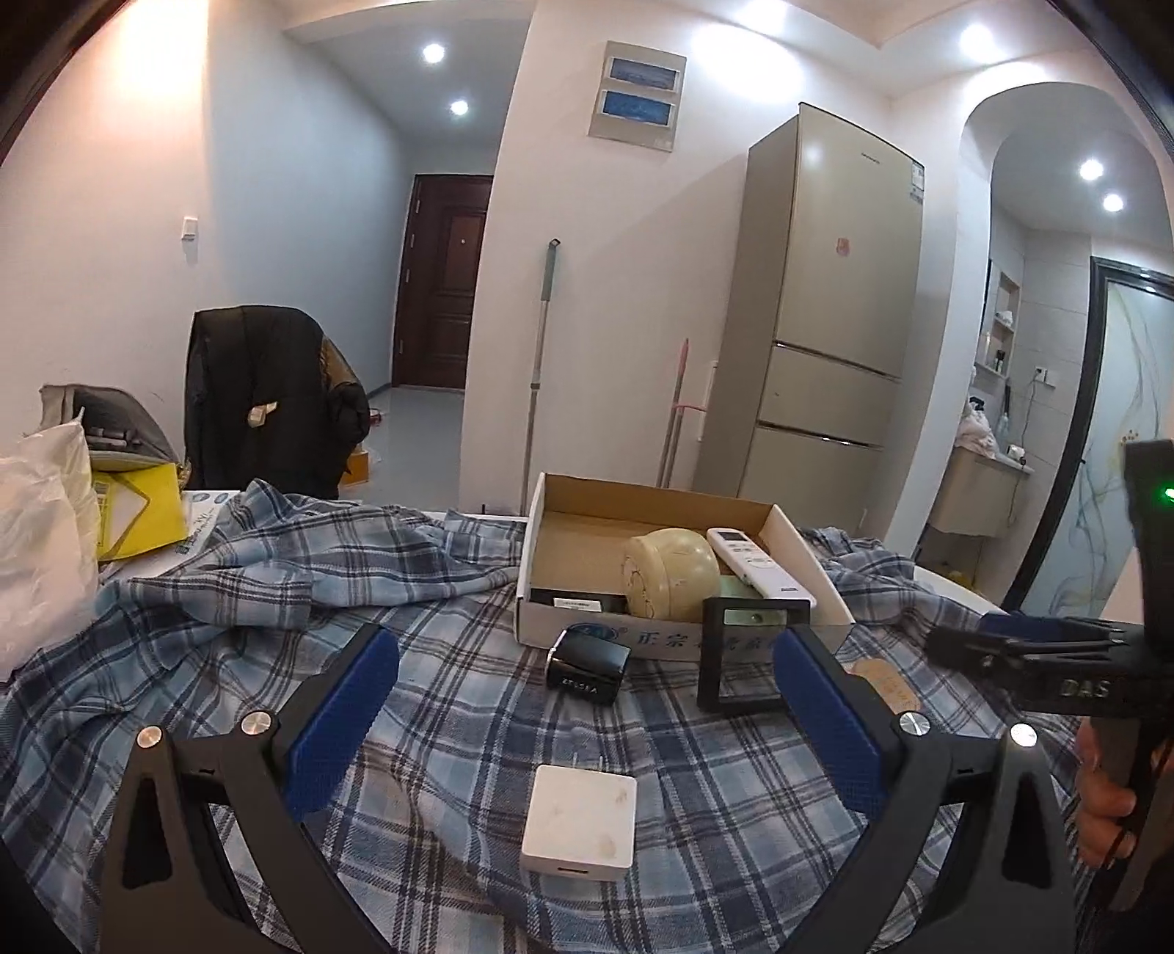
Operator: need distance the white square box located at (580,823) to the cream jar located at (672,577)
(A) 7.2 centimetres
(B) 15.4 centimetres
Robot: (B) 15.4 centimetres
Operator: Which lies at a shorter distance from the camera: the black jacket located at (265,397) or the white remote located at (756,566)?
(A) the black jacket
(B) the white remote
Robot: (B) the white remote
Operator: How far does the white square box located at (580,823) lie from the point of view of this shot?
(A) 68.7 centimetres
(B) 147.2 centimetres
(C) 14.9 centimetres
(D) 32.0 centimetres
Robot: (C) 14.9 centimetres
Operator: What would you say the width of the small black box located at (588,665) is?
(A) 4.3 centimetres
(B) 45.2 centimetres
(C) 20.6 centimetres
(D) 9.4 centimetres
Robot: (A) 4.3 centimetres
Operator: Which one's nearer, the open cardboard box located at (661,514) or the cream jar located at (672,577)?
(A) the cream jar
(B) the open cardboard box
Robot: (A) the cream jar
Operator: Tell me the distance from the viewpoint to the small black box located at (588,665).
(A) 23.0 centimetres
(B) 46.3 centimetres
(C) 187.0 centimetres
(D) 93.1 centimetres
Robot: (A) 23.0 centimetres
